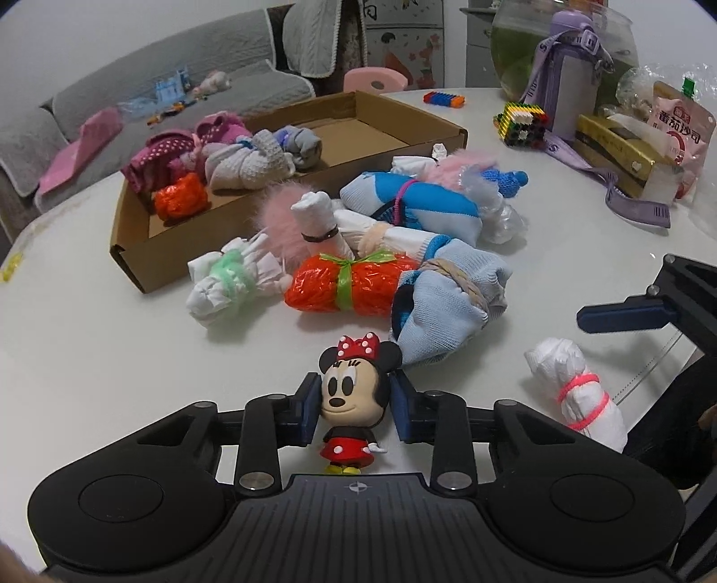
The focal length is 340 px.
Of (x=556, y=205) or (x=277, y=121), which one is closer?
(x=556, y=205)

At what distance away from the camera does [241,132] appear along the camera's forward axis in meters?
0.324

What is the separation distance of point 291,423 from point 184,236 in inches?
7.46

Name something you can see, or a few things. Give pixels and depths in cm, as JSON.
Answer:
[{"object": "mouse figurine", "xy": [354, 399], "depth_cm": 12.9}, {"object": "glossy white table", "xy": [90, 359], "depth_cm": 20.0}]

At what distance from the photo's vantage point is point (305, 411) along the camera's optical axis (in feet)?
0.349

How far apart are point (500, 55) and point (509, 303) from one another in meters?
0.576

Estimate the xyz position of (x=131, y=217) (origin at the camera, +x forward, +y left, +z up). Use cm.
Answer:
(26.1, 21.6, 8.5)

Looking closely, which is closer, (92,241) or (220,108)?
(92,241)

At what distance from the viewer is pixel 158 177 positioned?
30.3 cm

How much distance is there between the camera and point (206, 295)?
184mm

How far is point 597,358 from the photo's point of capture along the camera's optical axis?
0.171m

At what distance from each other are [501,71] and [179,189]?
607 millimetres

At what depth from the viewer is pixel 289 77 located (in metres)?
1.068

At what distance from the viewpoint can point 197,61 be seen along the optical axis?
1.142m

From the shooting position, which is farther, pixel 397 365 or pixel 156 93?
pixel 156 93

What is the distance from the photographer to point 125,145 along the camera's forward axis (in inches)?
35.51

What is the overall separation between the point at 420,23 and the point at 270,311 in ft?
5.326

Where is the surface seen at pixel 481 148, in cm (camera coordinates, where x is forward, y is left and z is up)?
(36.7, -15.2, 19.6)
